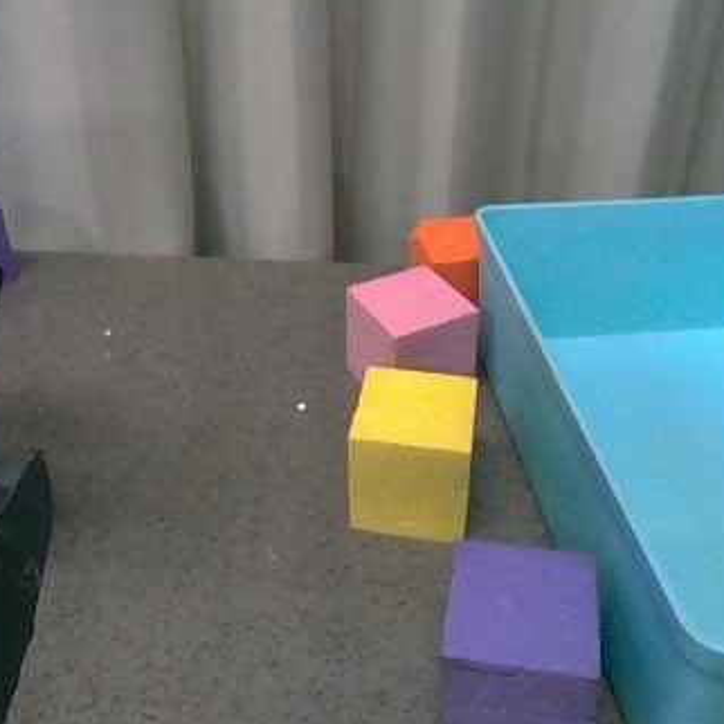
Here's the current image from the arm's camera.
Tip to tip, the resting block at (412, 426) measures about eight centimetres.
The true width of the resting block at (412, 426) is six centimetres.
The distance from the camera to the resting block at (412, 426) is forty-three centimetres.
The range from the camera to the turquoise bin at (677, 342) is fifty-nine centimetres.
